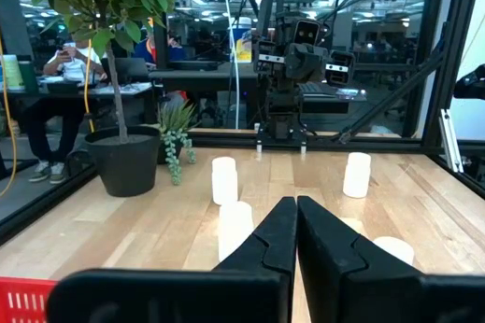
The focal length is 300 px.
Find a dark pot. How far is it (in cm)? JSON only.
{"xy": [123, 161], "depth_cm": 46.6}
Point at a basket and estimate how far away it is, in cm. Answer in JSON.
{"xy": [6, 300], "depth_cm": 24.9}
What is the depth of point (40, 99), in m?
2.395
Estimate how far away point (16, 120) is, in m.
2.546
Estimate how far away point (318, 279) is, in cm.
7.5
